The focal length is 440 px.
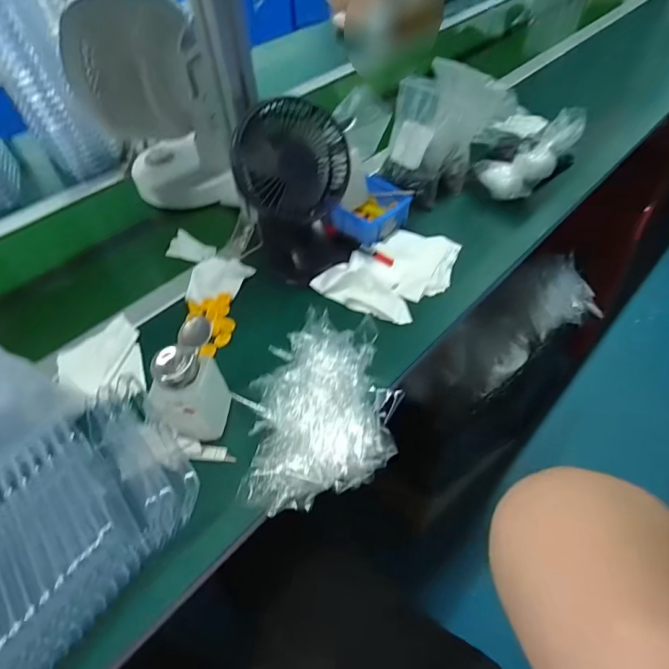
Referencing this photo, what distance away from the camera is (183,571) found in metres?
0.385

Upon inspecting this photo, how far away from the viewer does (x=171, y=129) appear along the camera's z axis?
0.681 metres

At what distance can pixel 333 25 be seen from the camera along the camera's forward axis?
1349 millimetres

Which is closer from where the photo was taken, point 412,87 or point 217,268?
point 217,268

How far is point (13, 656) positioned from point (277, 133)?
524 millimetres

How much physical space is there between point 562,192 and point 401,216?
0.297m

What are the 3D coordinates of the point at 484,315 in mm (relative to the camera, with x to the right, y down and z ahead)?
(251, -32, 730)

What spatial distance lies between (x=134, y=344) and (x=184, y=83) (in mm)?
395

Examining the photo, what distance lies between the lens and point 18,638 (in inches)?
11.81

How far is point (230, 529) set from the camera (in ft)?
1.326

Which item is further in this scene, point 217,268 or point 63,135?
point 63,135

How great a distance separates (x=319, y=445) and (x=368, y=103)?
2.230 ft

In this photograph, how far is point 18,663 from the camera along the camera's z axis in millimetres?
302

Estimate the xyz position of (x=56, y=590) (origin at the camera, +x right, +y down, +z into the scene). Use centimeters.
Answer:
(-20.0, 18.4, 31.3)

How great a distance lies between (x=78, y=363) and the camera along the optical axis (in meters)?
0.533

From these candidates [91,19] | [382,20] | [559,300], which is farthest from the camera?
[382,20]

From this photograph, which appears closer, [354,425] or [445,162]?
[354,425]

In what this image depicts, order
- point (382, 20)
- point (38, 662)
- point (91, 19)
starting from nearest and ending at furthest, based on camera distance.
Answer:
point (38, 662), point (91, 19), point (382, 20)

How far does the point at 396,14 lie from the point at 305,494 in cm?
150.7

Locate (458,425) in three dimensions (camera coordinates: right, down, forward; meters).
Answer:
(0.194, 0.143, 0.681)

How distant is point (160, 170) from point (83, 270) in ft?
0.857

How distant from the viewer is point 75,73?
2.031ft

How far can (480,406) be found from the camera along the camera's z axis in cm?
68.5
